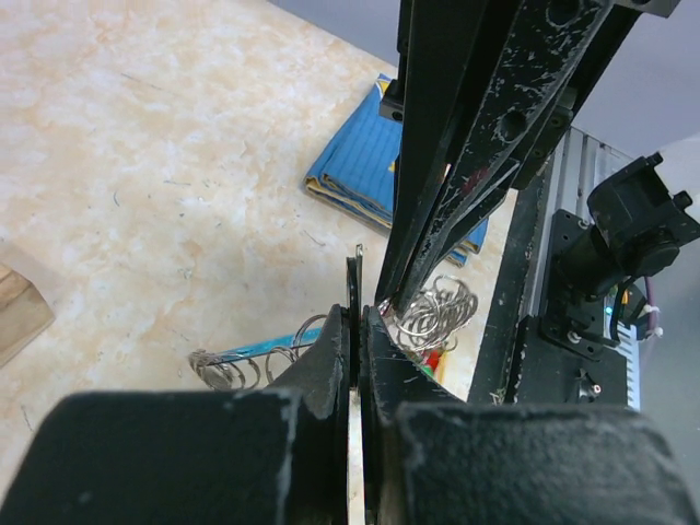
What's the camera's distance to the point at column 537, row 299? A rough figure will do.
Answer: 45 cm
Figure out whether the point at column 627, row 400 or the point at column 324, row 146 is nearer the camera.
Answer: The point at column 627, row 400
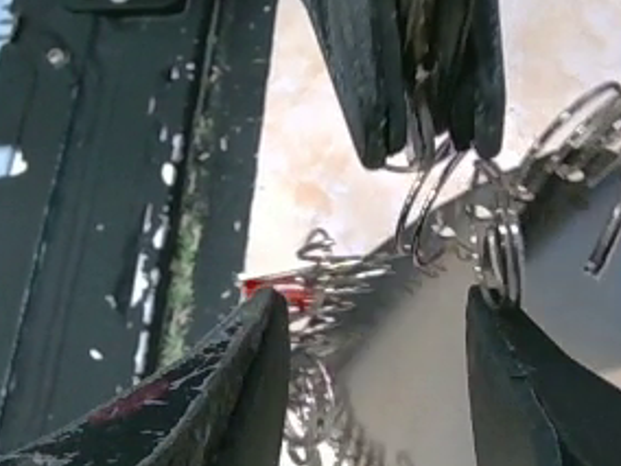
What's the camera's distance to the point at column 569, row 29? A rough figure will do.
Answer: 42 cm
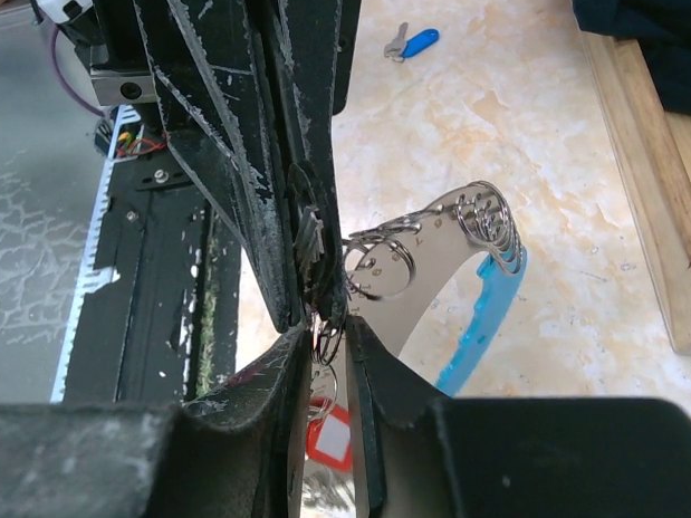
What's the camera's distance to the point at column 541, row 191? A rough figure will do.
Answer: 37 cm
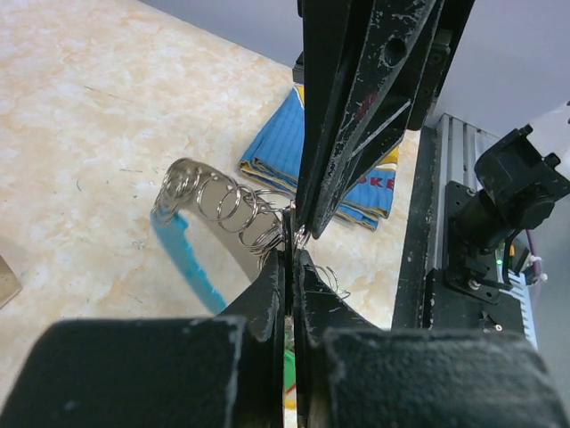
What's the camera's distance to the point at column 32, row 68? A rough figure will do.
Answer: 46 cm
